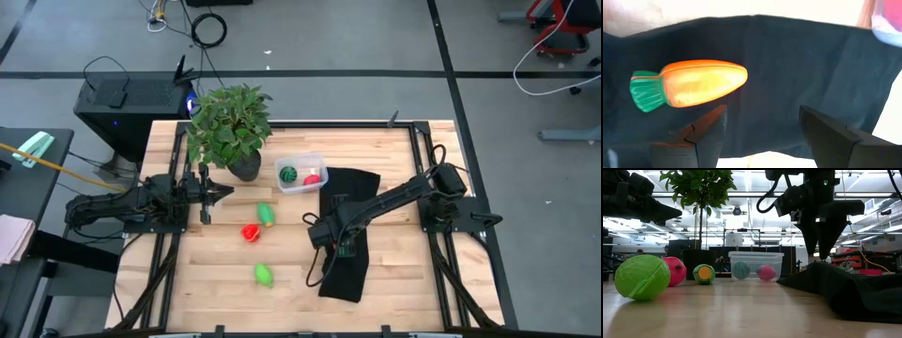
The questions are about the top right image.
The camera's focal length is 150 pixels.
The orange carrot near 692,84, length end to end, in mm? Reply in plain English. End to end, the orange carrot near 692,84 spans about 91 mm.
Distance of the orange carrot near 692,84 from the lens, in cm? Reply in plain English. The camera is separated from the orange carrot near 692,84 by 11.7 cm.
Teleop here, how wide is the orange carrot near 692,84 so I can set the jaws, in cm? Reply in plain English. The orange carrot near 692,84 is approximately 3.7 cm in width.
